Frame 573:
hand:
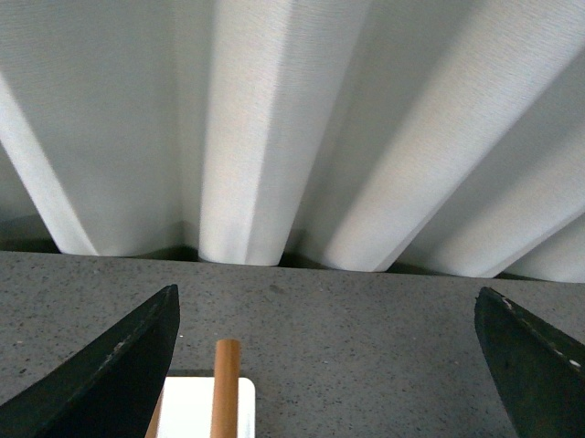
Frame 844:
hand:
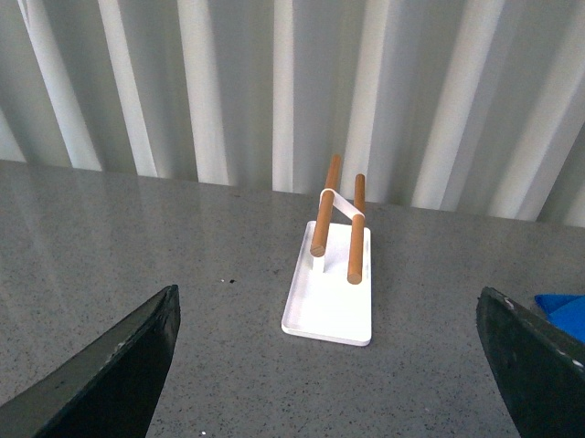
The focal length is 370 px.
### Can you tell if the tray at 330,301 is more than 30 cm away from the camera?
yes

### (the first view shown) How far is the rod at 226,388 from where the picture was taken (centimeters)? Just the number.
20.1

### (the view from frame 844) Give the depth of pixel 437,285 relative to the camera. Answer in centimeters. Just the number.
51.8

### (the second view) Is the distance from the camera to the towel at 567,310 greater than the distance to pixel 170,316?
yes

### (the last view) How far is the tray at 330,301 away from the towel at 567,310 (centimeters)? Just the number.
29.8

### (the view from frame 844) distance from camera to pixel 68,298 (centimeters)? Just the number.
46.4

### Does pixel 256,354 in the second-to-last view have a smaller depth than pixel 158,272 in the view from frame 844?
yes

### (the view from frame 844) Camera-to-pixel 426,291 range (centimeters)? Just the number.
50.6

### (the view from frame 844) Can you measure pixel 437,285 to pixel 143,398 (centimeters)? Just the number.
50.2

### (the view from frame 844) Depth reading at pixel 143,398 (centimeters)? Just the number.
8.0

